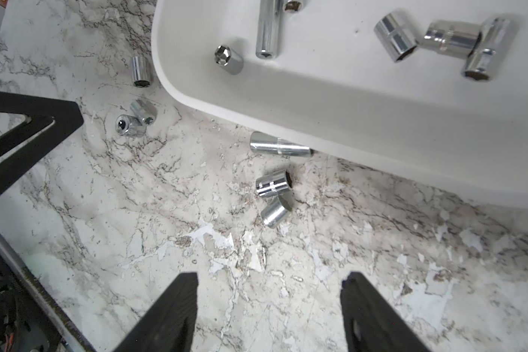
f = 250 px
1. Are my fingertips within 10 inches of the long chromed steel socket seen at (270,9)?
Yep.
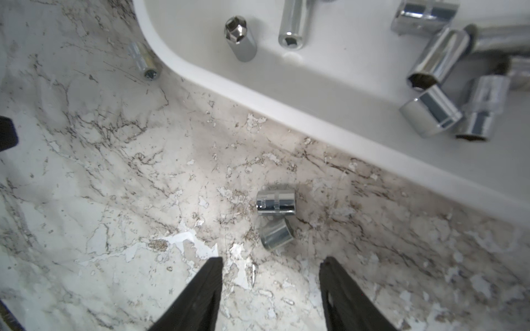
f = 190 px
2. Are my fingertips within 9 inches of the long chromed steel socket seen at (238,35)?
Yep.
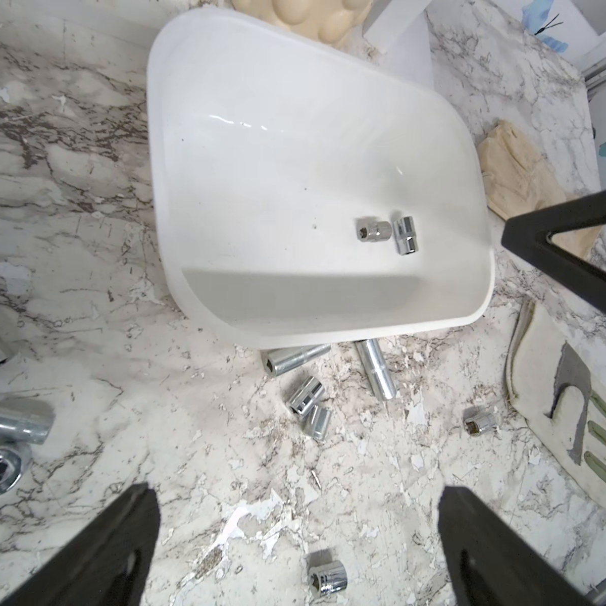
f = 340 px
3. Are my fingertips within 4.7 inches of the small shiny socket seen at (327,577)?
Nope.
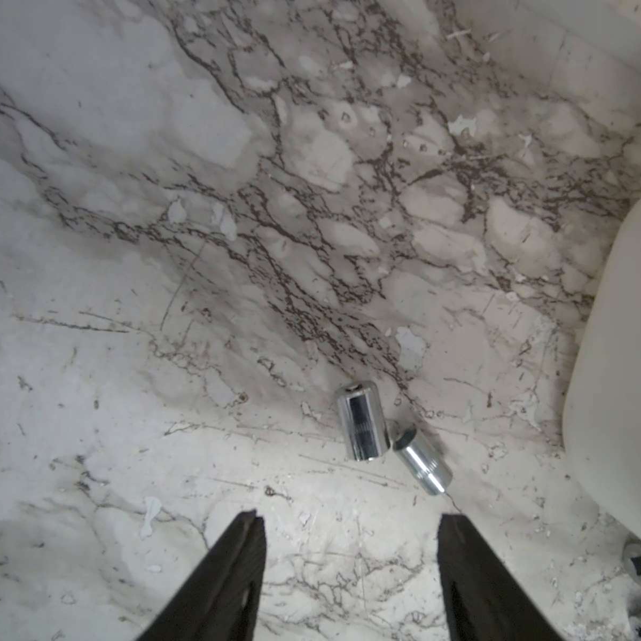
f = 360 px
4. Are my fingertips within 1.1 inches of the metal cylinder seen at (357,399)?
Nope.
